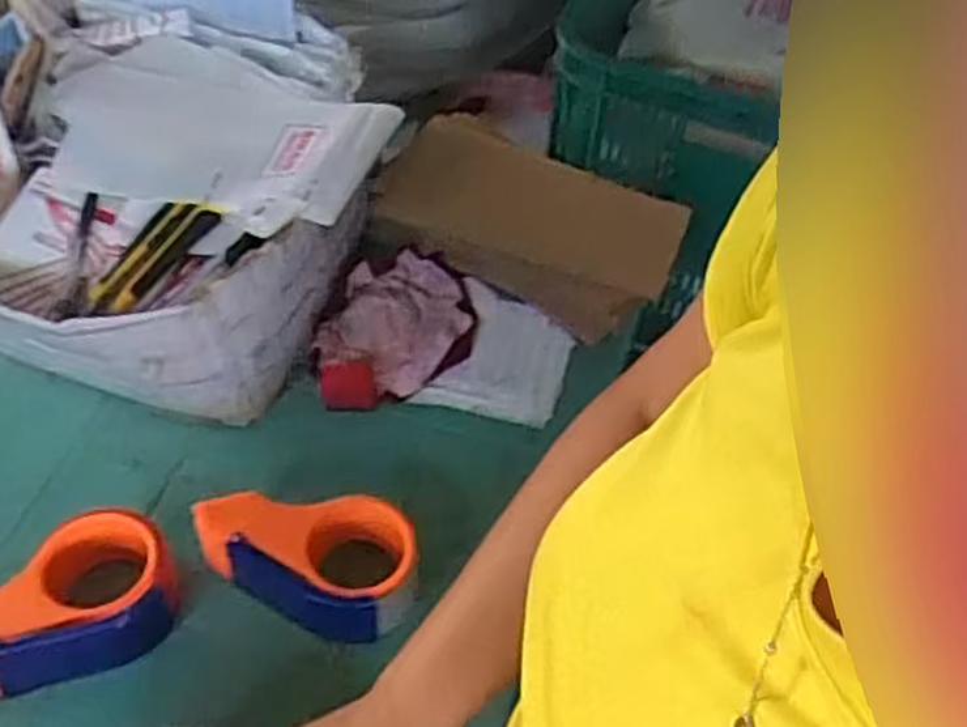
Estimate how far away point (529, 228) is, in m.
0.907
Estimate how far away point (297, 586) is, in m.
0.694
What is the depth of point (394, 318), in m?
0.872
